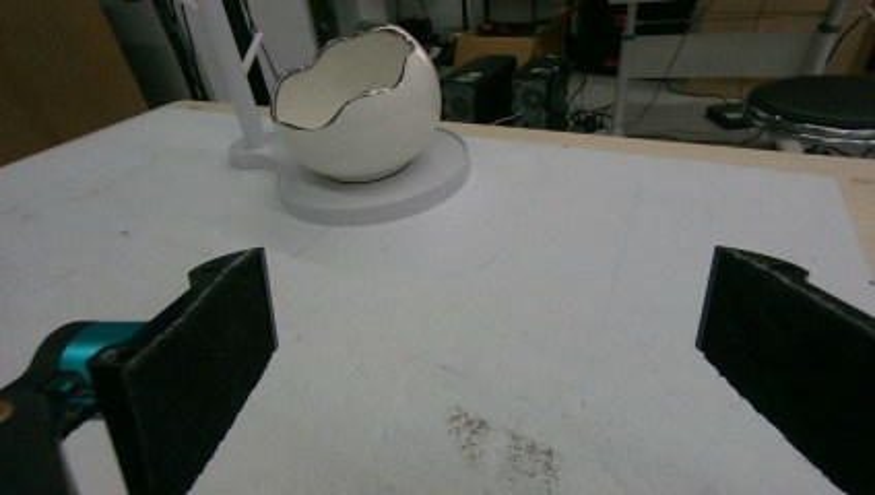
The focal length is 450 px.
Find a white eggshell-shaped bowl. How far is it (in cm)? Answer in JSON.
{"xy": [355, 102], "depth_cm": 29.6}
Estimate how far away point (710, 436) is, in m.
0.178
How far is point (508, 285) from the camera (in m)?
0.264
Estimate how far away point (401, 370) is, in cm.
22.1
